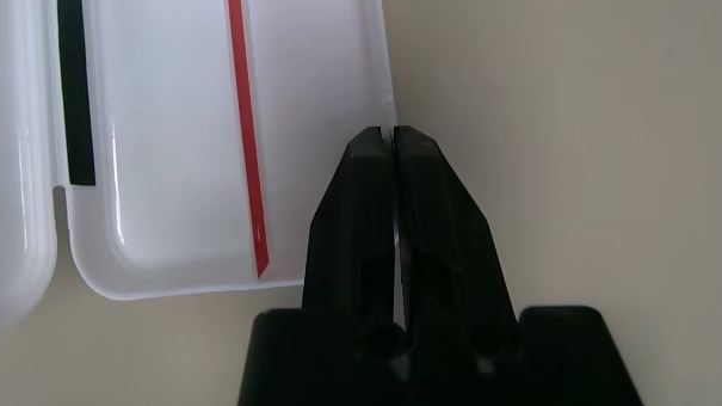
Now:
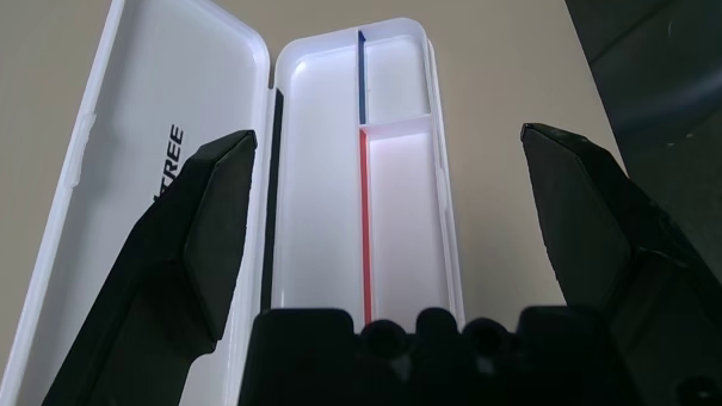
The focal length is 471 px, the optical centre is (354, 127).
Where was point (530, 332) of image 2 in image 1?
on the gripper
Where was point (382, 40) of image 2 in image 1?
out of view
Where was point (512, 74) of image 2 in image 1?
out of view
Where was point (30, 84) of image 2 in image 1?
out of view
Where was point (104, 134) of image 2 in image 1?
out of view
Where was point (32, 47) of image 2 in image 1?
out of view
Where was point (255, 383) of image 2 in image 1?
on the gripper
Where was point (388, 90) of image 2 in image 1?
out of view
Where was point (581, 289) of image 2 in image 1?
on the gripper
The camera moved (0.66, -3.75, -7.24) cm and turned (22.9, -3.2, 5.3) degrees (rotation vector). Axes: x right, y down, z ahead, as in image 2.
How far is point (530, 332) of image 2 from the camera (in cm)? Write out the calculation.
In image 1: it moves with the camera, so can't triangulate
Depth by eye ≈ 5.9 cm
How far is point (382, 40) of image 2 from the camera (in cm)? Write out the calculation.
In image 1: out of view, so can't triangulate
Depth by eye ≈ 26.2 cm
